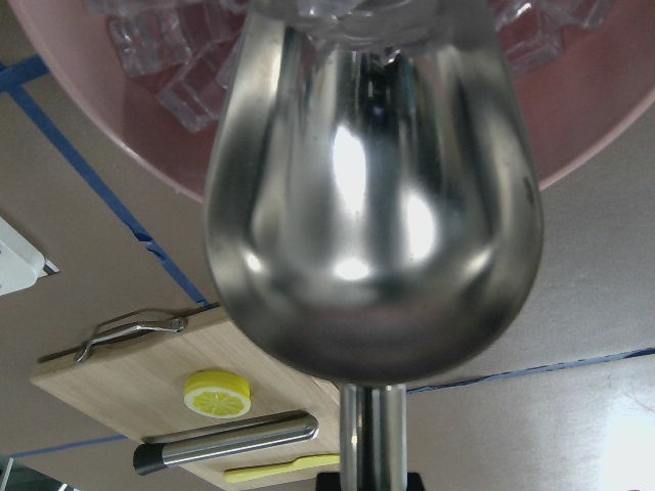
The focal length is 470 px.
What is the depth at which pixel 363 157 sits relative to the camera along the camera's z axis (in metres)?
0.102

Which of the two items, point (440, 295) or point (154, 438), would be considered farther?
point (154, 438)

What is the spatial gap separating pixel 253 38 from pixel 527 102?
0.389ft

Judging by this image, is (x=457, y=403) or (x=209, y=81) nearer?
(x=209, y=81)

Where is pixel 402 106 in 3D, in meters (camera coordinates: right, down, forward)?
(0.016, -0.030, 0.102)

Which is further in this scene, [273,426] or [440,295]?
[273,426]

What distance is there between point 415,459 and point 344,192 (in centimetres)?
58.3

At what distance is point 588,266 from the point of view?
34.5 centimetres

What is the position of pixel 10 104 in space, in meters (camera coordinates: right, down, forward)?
(-0.174, -0.076, 0.257)

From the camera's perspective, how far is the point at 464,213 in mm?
103

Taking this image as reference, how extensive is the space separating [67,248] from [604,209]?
366 millimetres

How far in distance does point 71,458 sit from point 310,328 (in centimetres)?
65.1

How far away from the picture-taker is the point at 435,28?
106mm

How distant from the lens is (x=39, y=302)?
1.243 ft

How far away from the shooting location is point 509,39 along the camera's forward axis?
0.176 metres

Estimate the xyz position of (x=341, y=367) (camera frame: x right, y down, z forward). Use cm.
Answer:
(0.3, 2.8, 10.6)

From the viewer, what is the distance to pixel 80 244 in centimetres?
33.2

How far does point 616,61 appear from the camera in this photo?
0.157m

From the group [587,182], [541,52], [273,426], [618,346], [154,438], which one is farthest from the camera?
[154,438]

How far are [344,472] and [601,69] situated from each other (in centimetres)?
15.4

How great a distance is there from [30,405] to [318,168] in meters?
0.547

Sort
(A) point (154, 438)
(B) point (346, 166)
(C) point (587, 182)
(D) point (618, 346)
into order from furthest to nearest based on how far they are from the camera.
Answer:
(A) point (154, 438)
(D) point (618, 346)
(C) point (587, 182)
(B) point (346, 166)

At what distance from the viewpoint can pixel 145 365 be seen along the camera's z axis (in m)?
0.413
